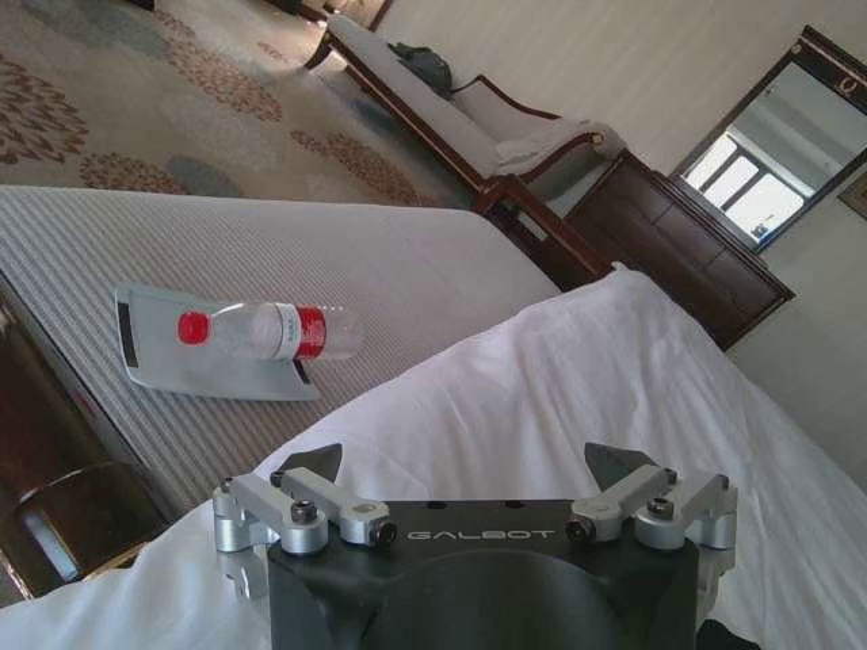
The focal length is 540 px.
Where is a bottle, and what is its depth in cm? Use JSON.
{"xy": [264, 329], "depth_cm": 55.6}
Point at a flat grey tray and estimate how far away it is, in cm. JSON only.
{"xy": [164, 370], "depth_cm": 49.0}
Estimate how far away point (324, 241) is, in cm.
90.3
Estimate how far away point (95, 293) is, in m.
0.521
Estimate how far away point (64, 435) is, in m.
0.276
